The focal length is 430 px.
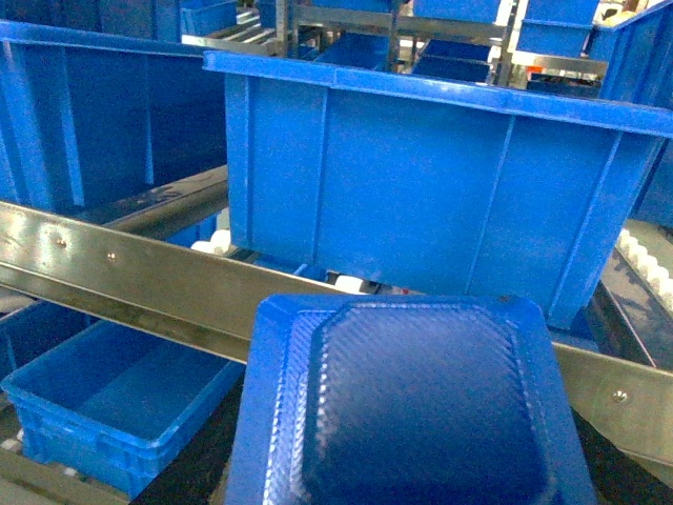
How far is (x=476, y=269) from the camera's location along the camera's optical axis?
1.132 feet

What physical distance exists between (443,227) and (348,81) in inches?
5.23

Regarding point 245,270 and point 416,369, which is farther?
point 245,270

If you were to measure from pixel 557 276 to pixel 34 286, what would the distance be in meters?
0.472

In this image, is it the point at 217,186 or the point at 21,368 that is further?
the point at 21,368

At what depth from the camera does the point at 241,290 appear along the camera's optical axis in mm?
351

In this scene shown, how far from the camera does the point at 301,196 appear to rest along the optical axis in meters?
0.370

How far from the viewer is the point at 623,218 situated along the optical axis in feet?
0.990

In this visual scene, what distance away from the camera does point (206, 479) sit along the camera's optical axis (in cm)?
7.2

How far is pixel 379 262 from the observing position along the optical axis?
1.208ft

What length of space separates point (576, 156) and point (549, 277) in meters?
0.093

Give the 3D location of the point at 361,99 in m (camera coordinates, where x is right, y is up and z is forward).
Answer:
(0.012, 0.123, 0.320)

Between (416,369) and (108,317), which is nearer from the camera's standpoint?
(416,369)

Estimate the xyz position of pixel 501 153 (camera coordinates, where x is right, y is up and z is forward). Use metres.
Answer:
(0.113, 0.080, 0.307)

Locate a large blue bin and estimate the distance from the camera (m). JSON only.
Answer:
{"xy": [421, 189], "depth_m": 0.335}

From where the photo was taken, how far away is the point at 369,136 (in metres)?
0.330

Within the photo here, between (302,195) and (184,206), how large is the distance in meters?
0.161

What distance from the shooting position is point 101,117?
40.8cm
